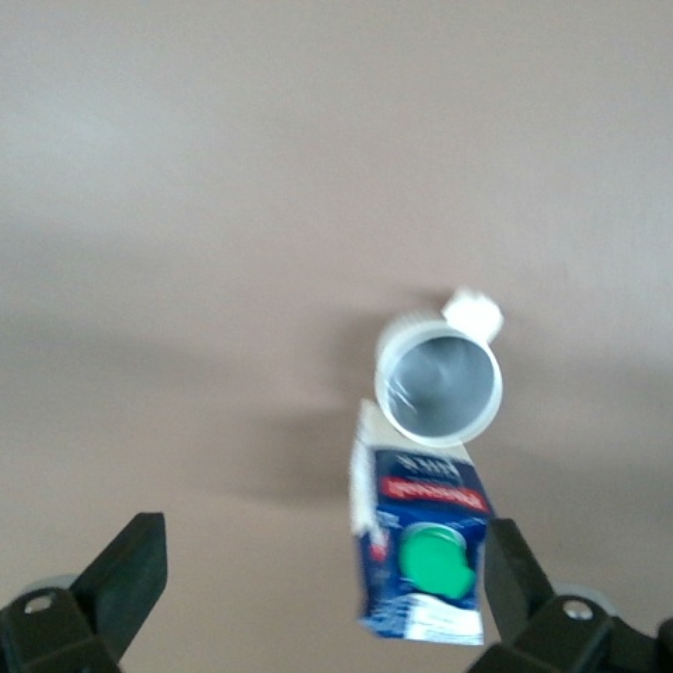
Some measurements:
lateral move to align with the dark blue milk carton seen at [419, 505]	42 mm right
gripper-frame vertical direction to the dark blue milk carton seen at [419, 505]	down
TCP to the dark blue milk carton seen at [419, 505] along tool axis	126 mm
